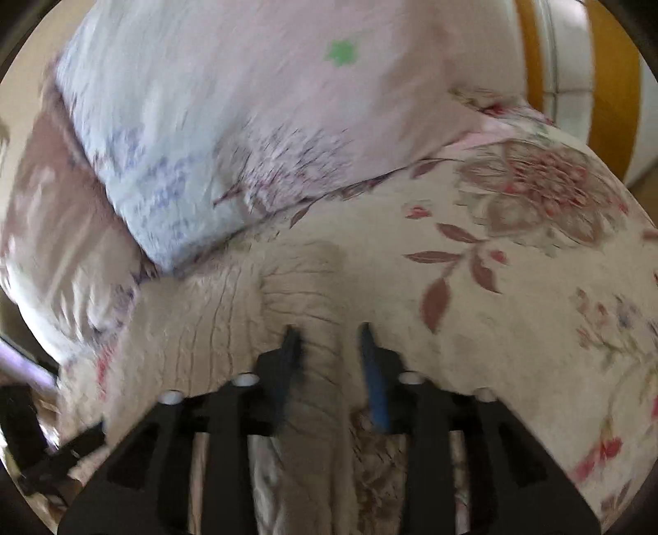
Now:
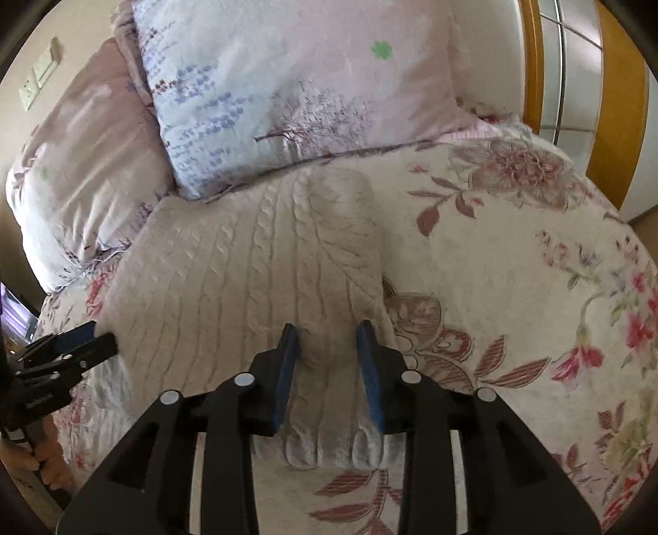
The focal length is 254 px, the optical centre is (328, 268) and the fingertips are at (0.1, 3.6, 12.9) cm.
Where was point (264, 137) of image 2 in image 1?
[221, 200]
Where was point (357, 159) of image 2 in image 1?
[340, 203]
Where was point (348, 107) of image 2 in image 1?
[314, 143]
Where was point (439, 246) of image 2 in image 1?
[451, 351]
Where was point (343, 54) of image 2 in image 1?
[291, 73]
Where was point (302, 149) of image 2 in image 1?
[271, 202]
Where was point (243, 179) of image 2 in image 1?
[214, 245]
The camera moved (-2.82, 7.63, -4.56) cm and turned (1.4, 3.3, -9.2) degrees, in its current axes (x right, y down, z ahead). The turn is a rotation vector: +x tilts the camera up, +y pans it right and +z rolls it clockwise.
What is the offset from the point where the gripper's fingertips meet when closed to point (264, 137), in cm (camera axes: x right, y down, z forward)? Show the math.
Same point in image 1: (221, 200)
Lens distortion: too large to triangulate
Depth: about 26.2 cm
Right of the camera: about -7.5 cm
Down from the camera: about -15.2 cm
Offset = (right, down, depth) - fingertips = (-7.5, -15.2, 26.2) - (0.1, 3.6, 12.9) = (-7.6, -18.8, 13.3) cm
Between the fingers? no
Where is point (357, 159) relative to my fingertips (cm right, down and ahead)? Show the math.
Same point in image 1: (340, 203)
Lens distortion: too large to triangulate
Depth: about 28.7 cm
Right of the camera: about 3.5 cm
Down from the camera: about -13.1 cm
Offset = (right, down, depth) - fingertips = (3.5, -13.1, 28.7) - (0.1, 3.6, 12.9) = (3.4, -16.7, 15.8) cm
Between the fingers? no
